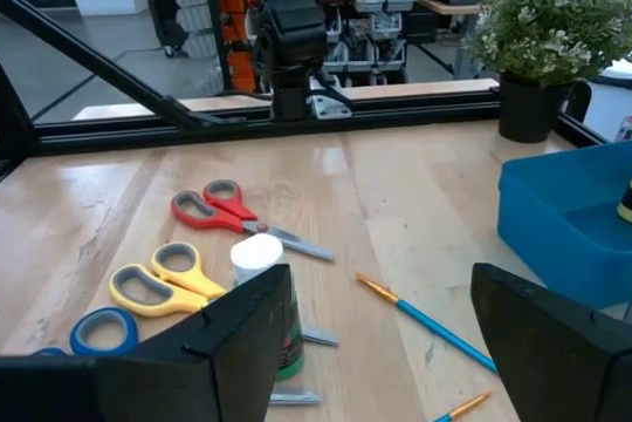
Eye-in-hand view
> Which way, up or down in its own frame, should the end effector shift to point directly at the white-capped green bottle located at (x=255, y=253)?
down
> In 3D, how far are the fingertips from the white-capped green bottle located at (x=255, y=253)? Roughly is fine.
10 centimetres
